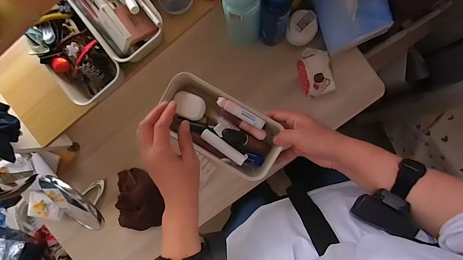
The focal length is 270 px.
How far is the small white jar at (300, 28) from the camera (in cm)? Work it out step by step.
Edge pixels: (301, 9), (301, 46)
Physical span ≈ 6.9 cm
Span in pixels = 46 - 9 = 37 px
Distance from the camera = focal length * physical span / span in pixels = 270 * 6.9 / 37 = 50.4 cm
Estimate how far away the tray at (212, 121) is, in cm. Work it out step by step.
Edge pixels: (162, 94), (276, 160)
Physical span ≈ 20.8 cm
Span in pixels = sqrt((276 - 162)^2 + (160 - 94)^2) = 132 px
Distance from the camera = focal length * physical span / span in pixels = 270 * 20.8 / 132 = 42.5 cm
